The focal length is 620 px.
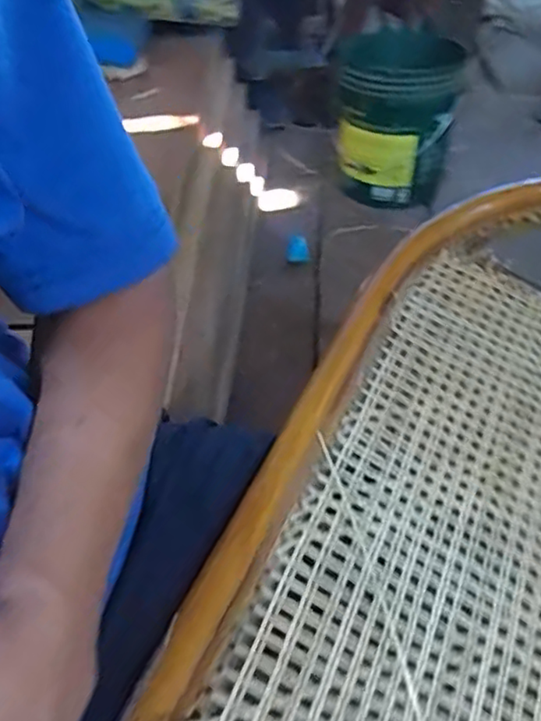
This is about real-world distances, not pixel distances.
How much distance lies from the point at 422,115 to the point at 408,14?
0.783 meters

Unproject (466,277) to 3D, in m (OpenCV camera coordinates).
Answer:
(0.194, -0.082, 0.605)

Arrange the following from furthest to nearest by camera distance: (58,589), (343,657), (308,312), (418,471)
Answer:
(308,312) → (418,471) → (343,657) → (58,589)

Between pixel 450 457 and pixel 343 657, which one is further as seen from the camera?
pixel 450 457

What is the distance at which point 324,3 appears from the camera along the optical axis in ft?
7.616

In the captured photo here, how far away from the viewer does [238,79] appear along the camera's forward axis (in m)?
1.637

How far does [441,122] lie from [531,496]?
1.121 metres

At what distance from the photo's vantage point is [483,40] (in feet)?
7.608

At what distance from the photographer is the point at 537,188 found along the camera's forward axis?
61.4 centimetres

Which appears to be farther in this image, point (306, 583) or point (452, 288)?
point (452, 288)

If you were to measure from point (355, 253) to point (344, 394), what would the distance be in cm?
93.9

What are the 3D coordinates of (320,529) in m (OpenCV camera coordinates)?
(0.034, 0.115, 0.421)

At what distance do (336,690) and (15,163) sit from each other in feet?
1.070

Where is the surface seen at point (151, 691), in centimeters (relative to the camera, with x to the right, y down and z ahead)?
(-6.5, 18.1, 34.1)

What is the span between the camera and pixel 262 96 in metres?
1.755

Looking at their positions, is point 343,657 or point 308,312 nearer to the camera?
point 343,657

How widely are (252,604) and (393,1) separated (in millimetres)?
2002

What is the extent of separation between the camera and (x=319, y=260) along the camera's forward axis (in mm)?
1347

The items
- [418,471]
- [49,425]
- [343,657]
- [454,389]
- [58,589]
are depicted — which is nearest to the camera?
[58,589]

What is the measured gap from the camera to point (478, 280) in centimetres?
60.3

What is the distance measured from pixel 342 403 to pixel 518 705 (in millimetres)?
231

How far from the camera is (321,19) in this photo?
237.0 cm

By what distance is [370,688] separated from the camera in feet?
1.209
